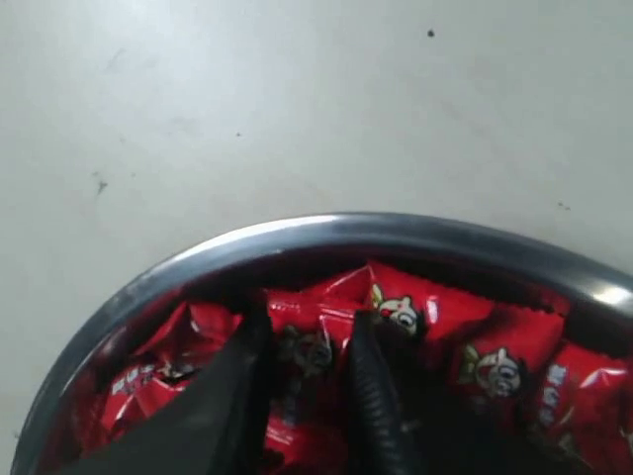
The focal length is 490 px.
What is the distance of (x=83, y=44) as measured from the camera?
17.6 cm

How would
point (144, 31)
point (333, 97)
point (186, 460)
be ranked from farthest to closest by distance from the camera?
point (144, 31)
point (333, 97)
point (186, 460)

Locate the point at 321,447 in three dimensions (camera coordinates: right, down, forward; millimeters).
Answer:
(2, 54, 114)

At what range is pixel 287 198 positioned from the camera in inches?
6.01

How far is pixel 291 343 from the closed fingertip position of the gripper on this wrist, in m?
0.006

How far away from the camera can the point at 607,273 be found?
0.305 ft

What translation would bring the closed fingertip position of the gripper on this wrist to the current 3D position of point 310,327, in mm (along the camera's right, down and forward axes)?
(-1, -5, -2)

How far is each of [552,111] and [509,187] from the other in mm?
22

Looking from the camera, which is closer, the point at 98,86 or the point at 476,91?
the point at 476,91

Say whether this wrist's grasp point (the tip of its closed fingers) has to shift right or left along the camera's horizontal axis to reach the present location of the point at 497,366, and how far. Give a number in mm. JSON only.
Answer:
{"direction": "right", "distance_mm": 44}

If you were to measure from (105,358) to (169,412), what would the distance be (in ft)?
0.25

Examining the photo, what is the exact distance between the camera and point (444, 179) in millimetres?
136

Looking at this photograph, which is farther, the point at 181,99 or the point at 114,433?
the point at 181,99

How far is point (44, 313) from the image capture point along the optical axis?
19.0 centimetres

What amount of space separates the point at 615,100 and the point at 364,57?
0.215 feet

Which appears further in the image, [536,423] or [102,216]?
[102,216]

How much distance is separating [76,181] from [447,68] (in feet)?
0.44

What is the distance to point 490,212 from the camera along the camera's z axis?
13.3cm

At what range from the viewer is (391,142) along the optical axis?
141 millimetres

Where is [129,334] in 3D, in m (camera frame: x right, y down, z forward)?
(-0.051, 0.033, 0.136)

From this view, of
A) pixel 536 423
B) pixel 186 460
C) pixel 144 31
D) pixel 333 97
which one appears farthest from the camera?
pixel 144 31

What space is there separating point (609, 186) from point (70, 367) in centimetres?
15.2

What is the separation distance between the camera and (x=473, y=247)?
100 millimetres

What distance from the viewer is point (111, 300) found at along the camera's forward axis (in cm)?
13.3

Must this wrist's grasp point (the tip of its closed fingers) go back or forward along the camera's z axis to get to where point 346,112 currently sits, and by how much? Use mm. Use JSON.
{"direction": "forward", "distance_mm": 24}

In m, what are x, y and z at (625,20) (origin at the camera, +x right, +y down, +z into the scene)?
(0.076, -0.048, 0.119)

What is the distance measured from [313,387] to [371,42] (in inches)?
3.76
